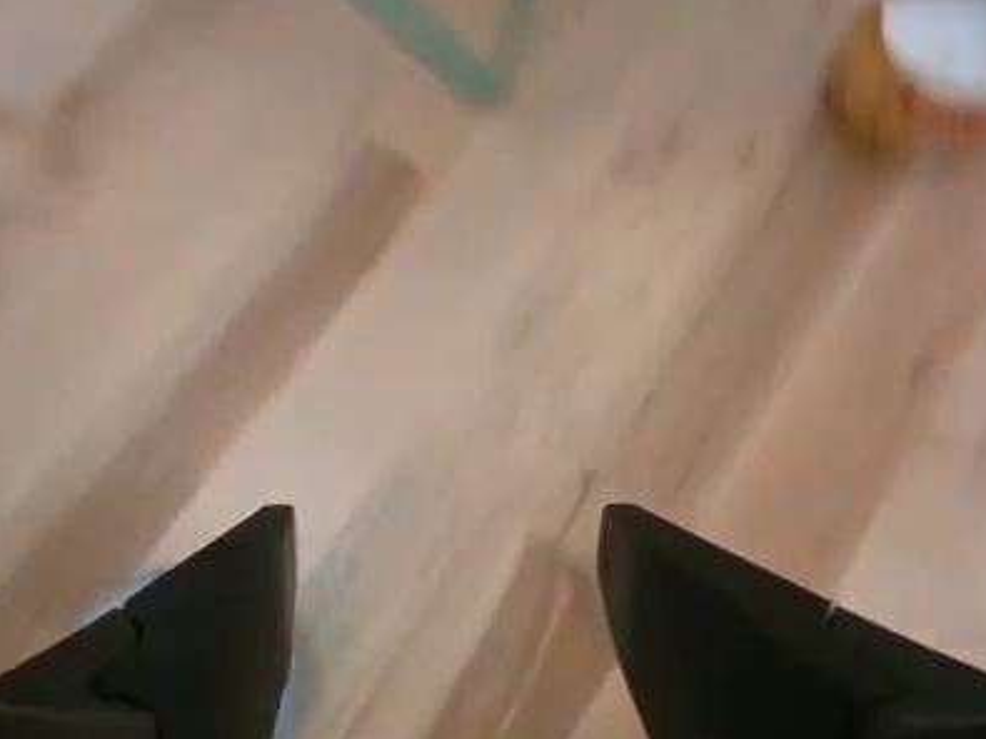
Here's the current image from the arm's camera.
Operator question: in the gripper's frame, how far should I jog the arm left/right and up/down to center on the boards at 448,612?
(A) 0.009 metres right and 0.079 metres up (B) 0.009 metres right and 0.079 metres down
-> (B)
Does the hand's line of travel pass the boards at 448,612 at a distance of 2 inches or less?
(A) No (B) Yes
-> (A)
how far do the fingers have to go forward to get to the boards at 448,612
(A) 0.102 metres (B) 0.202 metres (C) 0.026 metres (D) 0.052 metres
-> (A)
